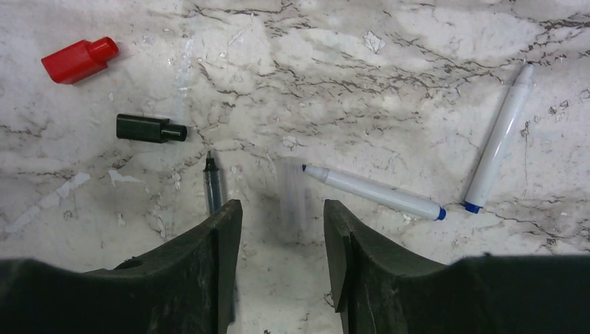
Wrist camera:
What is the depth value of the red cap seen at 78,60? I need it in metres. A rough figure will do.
about 0.15 m

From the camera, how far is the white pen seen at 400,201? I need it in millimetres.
about 169 mm

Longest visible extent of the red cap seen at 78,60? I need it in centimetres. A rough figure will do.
about 4 cm

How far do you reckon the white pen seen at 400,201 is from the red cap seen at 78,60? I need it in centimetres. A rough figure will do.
about 18 cm

